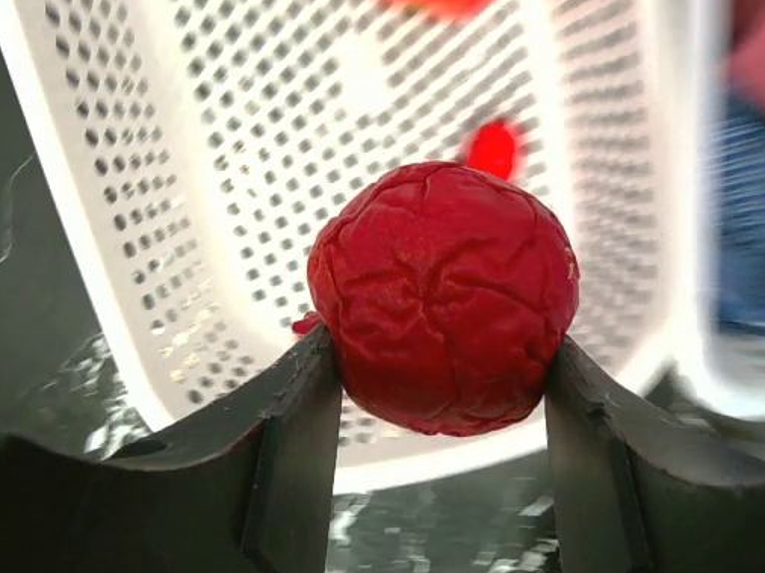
the red fake food at <443, 275> width (real) (centimetres) = 5.7
the red fake food at <443, 275> z distance from camera (centimetres) = 11.4
